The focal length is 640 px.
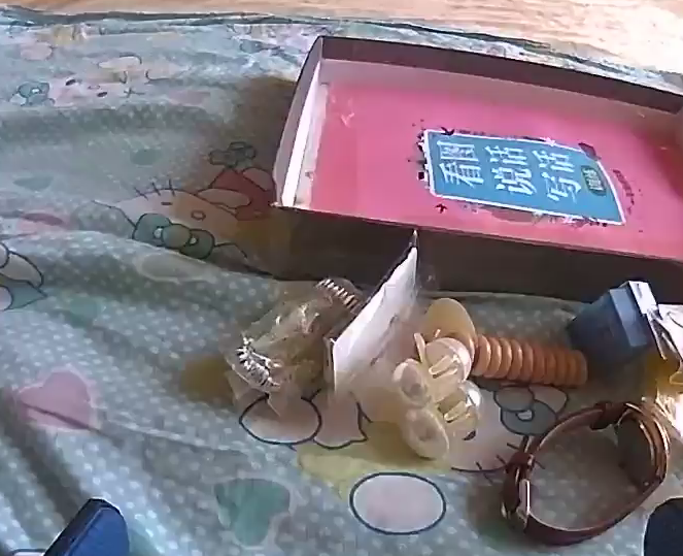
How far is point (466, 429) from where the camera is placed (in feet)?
0.796

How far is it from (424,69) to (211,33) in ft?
0.673

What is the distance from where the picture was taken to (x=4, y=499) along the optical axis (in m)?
0.210

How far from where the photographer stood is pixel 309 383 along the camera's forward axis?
0.851 ft

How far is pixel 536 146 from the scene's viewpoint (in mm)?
411

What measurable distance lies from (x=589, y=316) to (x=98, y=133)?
31.9 cm

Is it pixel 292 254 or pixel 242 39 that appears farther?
pixel 242 39

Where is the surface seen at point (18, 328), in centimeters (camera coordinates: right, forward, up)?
(-14.8, 26.3, -2.0)

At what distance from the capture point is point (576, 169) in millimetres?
391

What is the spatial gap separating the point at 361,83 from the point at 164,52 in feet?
0.553

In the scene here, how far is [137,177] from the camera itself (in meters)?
0.361

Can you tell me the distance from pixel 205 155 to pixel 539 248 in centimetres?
21.0

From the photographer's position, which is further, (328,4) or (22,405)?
(328,4)

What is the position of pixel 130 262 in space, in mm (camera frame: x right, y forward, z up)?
(-97, 281, 8)

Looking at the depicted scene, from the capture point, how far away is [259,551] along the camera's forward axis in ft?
0.692

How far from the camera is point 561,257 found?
27.9cm

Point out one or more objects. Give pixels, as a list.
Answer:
- tan ribbed wooden bracelet [527, 359]

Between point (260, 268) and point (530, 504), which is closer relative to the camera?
point (530, 504)
